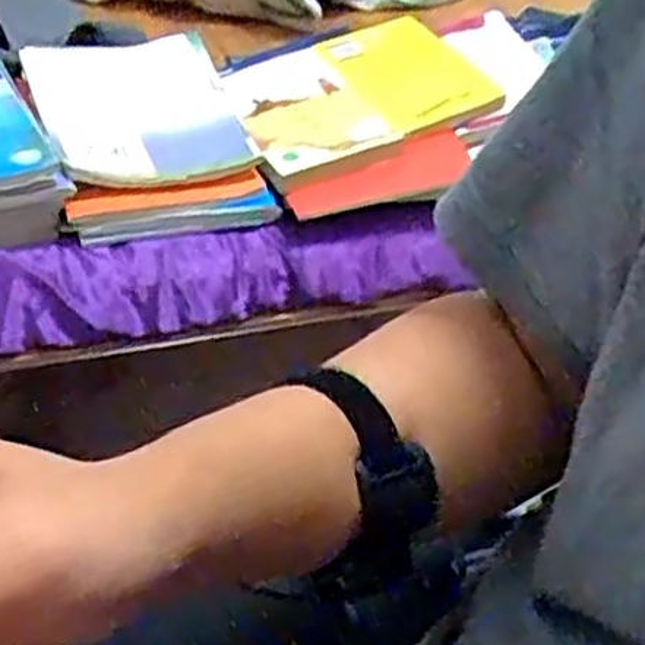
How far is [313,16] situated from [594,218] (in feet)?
4.095

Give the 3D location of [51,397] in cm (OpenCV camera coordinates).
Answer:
(-27.3, 7.5, 88.0)

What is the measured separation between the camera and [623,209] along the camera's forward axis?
33.3 cm

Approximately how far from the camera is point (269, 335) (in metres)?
0.976

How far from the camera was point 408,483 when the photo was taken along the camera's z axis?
1.134 feet

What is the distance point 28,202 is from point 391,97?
1.484 ft

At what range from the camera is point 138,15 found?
1356 millimetres

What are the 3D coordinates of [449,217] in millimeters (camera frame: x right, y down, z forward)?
(54, -45, 404)

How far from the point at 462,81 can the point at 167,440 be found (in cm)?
88.4

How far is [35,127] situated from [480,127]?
49.5cm

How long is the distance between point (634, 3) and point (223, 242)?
2.178 ft

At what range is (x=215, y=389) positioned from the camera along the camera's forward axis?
0.962 metres

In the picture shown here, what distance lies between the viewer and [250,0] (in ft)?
4.725

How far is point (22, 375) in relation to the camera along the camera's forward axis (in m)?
0.861

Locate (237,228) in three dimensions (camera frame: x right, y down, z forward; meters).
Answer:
(-0.094, -0.101, 0.976)

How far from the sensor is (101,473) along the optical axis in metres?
0.251

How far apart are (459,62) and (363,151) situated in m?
0.198

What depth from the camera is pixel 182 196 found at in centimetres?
94.6
